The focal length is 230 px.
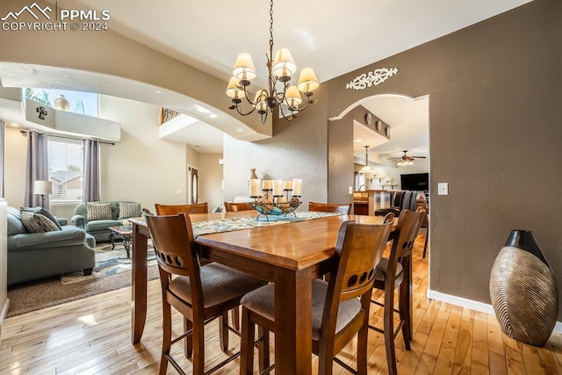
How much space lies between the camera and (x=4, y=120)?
4238 mm

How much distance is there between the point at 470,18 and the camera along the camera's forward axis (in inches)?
81.0

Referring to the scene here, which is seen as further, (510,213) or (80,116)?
(80,116)

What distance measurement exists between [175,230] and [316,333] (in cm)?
69

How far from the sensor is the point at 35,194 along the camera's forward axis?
14.9 feet

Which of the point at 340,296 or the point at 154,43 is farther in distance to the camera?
the point at 154,43

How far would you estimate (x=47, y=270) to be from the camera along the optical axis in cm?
263

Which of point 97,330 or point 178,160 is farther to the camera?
point 178,160

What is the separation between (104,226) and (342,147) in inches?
192

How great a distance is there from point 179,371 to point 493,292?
216 cm

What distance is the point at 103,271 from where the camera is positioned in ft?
9.92

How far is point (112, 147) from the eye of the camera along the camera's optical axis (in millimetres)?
5953

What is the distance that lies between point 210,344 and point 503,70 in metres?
3.19

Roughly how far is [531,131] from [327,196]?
6.77 feet

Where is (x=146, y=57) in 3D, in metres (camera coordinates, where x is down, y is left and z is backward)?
(-1.39, 1.45, -2.48)

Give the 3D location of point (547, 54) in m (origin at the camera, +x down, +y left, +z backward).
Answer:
(-1.04, -2.08, -1.80)

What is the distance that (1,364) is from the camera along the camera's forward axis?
54.9 inches

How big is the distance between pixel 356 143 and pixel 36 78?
579 centimetres

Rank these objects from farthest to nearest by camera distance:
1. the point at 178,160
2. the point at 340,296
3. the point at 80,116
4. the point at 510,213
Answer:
the point at 178,160
the point at 80,116
the point at 510,213
the point at 340,296

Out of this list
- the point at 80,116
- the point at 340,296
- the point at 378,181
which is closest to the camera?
the point at 340,296

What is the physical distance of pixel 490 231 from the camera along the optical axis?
2018mm

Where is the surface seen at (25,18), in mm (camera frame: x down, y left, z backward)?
(-1363, 2070, -1869)

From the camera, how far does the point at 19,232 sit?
259cm
